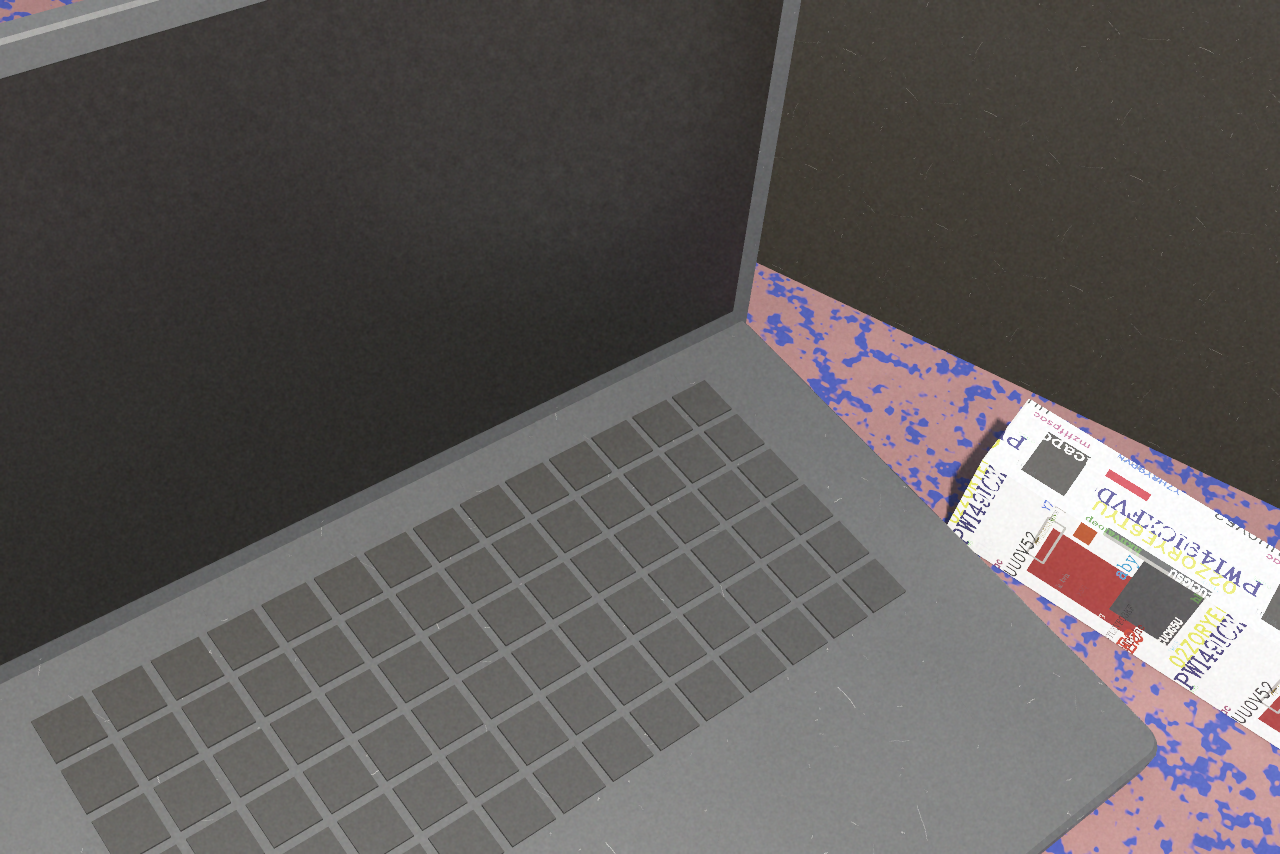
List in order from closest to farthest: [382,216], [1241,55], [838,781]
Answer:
[382,216] → [838,781] → [1241,55]

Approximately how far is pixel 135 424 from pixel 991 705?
28.7 cm

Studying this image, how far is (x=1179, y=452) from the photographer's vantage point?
97.0 centimetres

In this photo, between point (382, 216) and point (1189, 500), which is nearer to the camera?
point (382, 216)

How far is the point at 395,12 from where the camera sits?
418mm

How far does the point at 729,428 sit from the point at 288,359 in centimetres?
18.0

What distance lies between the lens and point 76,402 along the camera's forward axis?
42.6 cm

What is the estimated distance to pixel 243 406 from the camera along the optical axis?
0.469 meters

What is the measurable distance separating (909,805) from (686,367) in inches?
7.35

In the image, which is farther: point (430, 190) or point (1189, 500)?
point (1189, 500)

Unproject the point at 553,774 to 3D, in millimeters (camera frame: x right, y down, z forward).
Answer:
(-26, 106, 484)

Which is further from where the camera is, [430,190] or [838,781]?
[838,781]

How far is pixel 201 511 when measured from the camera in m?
0.484

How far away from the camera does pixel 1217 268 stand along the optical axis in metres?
0.873

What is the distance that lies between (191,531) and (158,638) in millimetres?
36

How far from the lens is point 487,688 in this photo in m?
0.499

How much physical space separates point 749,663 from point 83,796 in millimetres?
208

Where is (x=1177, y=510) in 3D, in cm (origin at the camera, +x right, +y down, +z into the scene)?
(18.7, 2.9, 55.2)

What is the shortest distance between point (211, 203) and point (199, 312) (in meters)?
0.035

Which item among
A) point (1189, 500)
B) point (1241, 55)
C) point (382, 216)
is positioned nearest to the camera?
point (382, 216)

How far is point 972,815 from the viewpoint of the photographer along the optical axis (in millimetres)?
500

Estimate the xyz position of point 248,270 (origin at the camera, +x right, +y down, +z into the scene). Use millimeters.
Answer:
(-108, -43, 438)

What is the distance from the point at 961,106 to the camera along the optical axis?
878 millimetres
